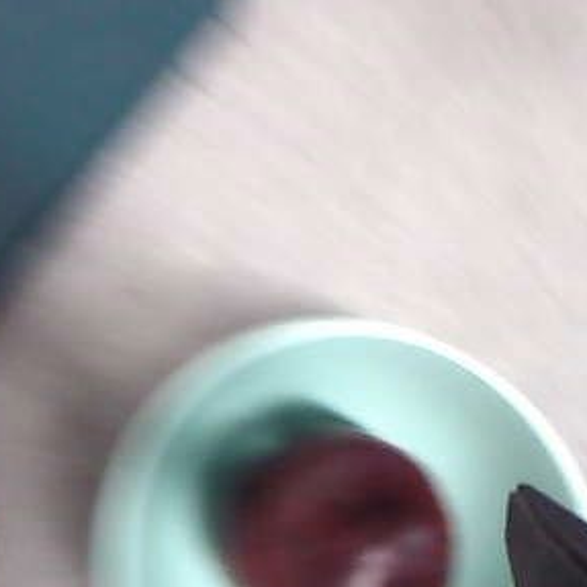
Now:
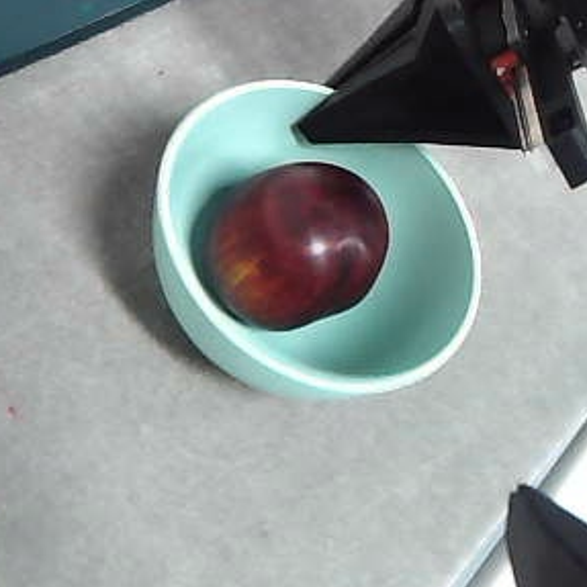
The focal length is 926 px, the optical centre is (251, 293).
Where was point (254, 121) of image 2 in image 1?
[235, 375]
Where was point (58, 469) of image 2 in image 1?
out of view
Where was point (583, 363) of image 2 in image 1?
out of view
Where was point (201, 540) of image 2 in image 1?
out of view
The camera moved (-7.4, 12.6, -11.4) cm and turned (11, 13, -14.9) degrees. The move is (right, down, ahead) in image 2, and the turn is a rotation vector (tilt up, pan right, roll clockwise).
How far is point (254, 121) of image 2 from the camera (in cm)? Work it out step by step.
In image 1: (235, 375)
Lens distortion: small
Corrected for the turn = (235, 375) rotated by (-11, -13, 14.9) degrees = (-29, 528)
Disparity in y = 528 − 121 = 407 px
Pixels from centre = 528 − 293 = 235 px
Depth = (focal length × move down − pixels from centre × move ahead) ÷ disparity = (926 × 12.6 − 235 × (-11.4)) ÷ 407 = (11667.6 − (-2679)) ÷ 407 = 14346.6 ÷ 407 = 35.2 cm
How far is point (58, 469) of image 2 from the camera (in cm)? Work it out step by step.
In image 1: out of view, so can't triangulate
Depth by eye ≈ 30.2 cm
